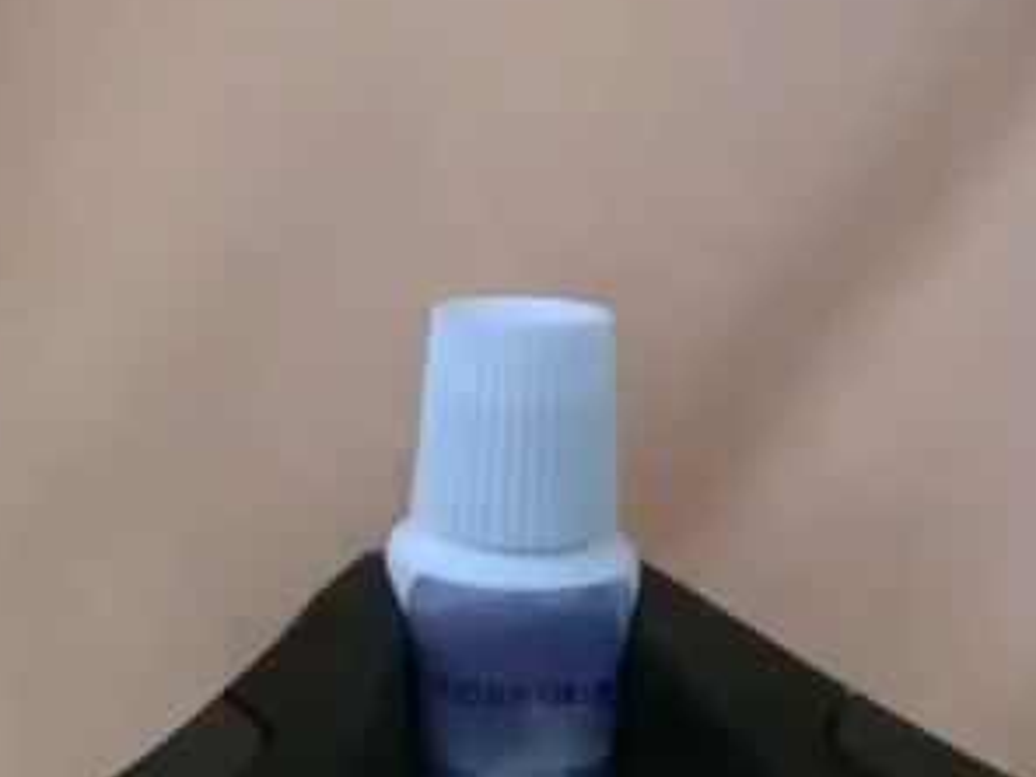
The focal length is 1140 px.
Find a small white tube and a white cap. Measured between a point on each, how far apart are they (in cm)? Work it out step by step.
Small white tube: at (512, 561), depth ≈ 8.8 cm
White cap: at (519, 358), depth ≈ 8.8 cm
Gap across the image ≈ 1.6 cm
Depth gap = 8.8 - 8.8 = 0.0 cm
Total distance = sqrt(gap across the image^2 + depth gap^2) = sqrt(1.6^2 + 0.0^2) = 1.6 cm
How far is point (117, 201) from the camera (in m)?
0.157
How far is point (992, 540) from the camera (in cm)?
14.5
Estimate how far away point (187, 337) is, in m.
0.156
